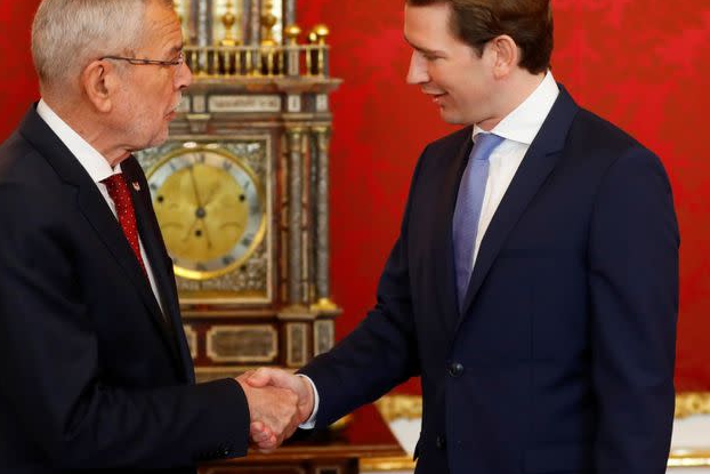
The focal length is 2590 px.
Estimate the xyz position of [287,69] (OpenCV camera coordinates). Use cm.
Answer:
(-21, -52, 803)

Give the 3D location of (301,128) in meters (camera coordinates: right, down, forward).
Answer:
(-0.16, -0.34, 8.04)

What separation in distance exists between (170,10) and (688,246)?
5025 millimetres

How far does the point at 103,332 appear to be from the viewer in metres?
4.49

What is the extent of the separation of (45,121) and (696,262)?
5.25 metres

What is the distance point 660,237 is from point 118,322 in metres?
0.95

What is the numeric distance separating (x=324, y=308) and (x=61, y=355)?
3873 millimetres

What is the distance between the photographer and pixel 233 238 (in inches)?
319

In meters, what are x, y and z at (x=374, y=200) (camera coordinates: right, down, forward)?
(0.07, -0.13, 9.39)

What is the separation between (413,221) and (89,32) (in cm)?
91

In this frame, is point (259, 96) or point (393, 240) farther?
point (393, 240)

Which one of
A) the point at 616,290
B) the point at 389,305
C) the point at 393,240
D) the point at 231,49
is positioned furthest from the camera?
the point at 393,240

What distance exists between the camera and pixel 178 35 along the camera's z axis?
4827 mm

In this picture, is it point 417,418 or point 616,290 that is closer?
point 616,290

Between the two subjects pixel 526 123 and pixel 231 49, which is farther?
pixel 231 49

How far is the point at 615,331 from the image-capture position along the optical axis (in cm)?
431

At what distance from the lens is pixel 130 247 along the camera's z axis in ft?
15.1

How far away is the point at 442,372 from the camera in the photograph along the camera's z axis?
15.6 feet

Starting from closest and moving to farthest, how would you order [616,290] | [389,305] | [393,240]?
[616,290] → [389,305] → [393,240]

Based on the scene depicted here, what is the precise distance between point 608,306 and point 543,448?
12.3 inches

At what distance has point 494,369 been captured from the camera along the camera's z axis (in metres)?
4.55

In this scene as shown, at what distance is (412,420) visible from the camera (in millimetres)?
9588

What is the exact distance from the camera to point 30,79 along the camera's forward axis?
914 cm
